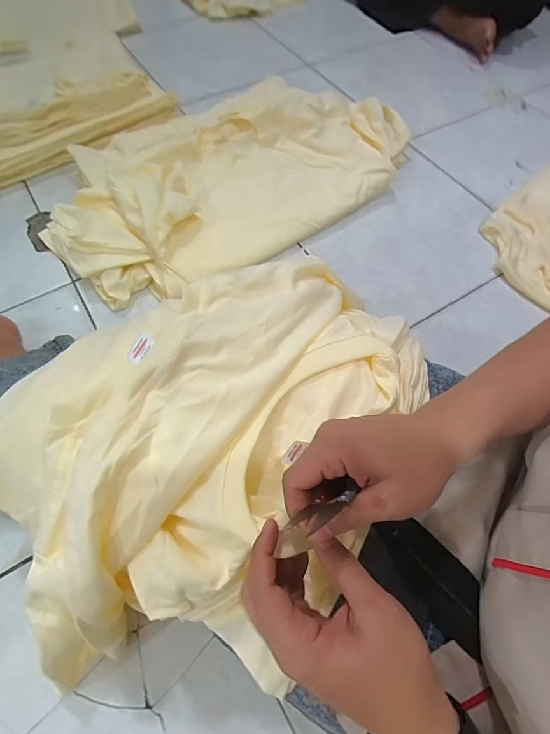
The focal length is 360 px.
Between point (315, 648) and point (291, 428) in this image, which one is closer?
point (315, 648)

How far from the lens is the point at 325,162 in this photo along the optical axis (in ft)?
2.415

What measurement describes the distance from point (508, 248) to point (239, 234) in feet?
1.672

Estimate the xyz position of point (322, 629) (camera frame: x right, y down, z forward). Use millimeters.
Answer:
(28, 154, 213)

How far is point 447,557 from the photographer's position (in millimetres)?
296

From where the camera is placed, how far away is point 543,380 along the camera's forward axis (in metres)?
0.274

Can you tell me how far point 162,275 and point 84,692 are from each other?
55.6cm

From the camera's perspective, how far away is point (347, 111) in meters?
0.767

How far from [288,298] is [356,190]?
467mm

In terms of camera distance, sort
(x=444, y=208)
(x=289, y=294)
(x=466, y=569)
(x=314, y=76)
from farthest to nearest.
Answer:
(x=314, y=76)
(x=444, y=208)
(x=289, y=294)
(x=466, y=569)

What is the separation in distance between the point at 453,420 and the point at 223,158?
66.8 cm

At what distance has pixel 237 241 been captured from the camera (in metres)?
0.647

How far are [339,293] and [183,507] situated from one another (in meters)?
0.275

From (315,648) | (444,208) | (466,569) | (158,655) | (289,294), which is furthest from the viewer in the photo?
(444,208)

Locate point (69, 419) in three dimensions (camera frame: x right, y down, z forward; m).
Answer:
(-0.190, 0.048, 0.333)

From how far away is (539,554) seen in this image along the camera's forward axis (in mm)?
223

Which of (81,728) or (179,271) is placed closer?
(81,728)

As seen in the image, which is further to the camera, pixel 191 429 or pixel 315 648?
pixel 191 429

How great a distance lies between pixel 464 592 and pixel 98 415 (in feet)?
1.099

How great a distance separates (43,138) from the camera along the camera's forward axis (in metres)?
0.735

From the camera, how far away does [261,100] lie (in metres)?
0.742

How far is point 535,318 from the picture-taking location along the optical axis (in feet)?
2.151

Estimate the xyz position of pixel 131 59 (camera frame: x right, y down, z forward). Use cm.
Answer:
(-36.3, -77.8, 91.4)
